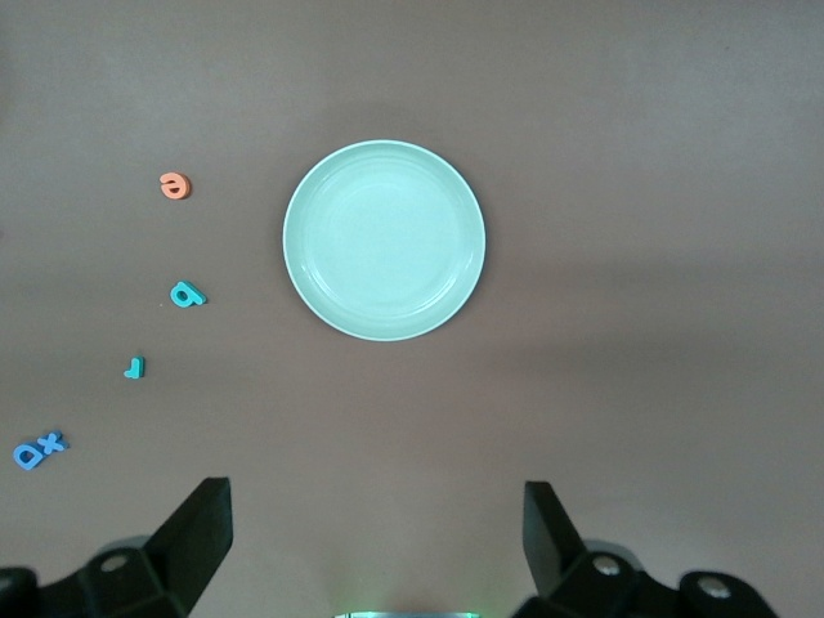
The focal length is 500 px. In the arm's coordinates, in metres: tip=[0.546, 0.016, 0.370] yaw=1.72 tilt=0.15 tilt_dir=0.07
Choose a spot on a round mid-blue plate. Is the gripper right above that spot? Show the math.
Round mid-blue plate: pixel (384, 238)
Spot straight below the gripper: (405, 277)
Gap right in the picture ≈ -0.020 m
Gap up in the picture ≈ 0.040 m
Picture right, in the arm's axes = (cos(yaw), sin(yaw)) = (cos(1.72), sin(1.72)) = (-0.149, 0.989)
Picture up, in the arm's axes = (-sin(yaw), cos(yaw)) = (-0.989, -0.149)
Move = gap right × picture right + gap up × picture up = -0.020 × (-0.149, 0.989) + 0.040 × (-0.989, -0.149) = (-0.037, -0.026) m
New position = tip + move = (0.546, 0.016) + (-0.037, -0.026) = (0.509, -0.010) m
Length of the move = √((-0.037)² + (-0.026)²) = 0.045 m
Lined up (within 0.02 m)? 0.045 ≥ 0.02, so no
